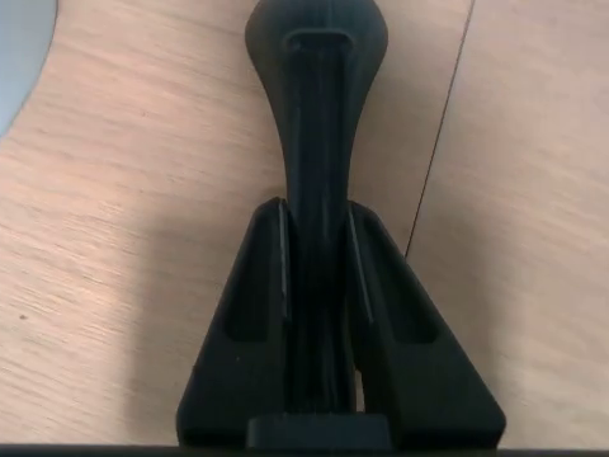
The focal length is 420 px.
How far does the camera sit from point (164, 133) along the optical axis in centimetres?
13.5

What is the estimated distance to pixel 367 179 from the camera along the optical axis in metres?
0.141

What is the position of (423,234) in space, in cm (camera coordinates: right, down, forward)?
(3.9, 0.2, 13.8)

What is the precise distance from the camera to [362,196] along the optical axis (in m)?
0.139

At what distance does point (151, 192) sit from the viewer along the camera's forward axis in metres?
0.132

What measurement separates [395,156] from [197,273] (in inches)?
3.04

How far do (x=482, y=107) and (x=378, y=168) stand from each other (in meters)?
0.050

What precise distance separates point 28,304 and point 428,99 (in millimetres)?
149

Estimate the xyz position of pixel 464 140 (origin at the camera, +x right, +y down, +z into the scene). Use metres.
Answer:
(0.057, -0.032, 0.152)

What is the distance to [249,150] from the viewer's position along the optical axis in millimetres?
138

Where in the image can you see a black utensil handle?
[316,57]

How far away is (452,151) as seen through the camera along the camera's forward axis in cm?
15.0

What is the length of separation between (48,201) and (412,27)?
0.144m

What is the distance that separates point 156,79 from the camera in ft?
0.448

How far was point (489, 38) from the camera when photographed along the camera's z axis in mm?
168
